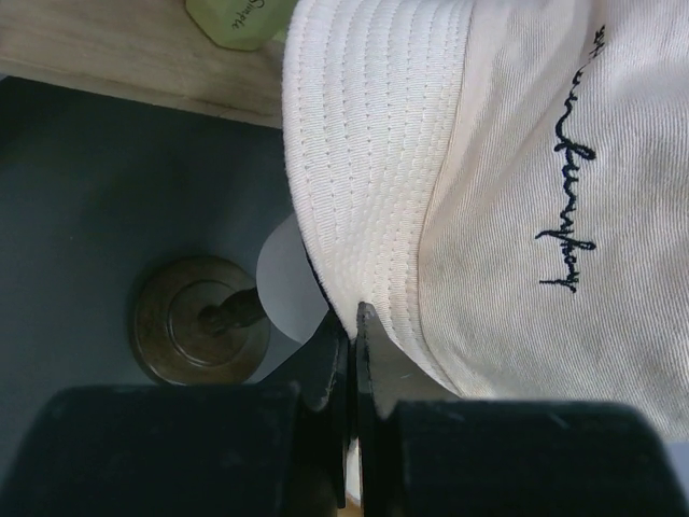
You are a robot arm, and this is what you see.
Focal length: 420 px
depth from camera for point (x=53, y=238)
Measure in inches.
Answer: approx. 15.7 in
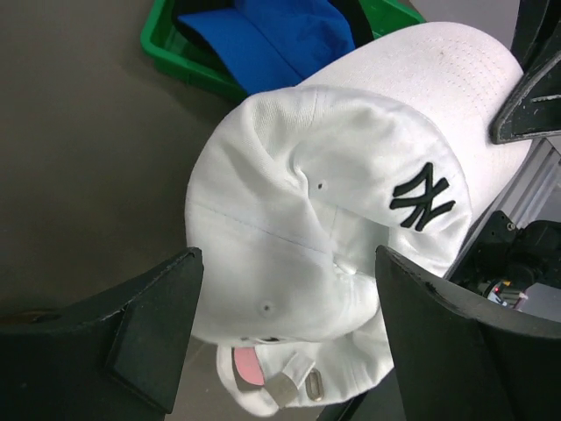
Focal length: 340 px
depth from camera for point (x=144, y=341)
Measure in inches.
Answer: approx. 3.6 in
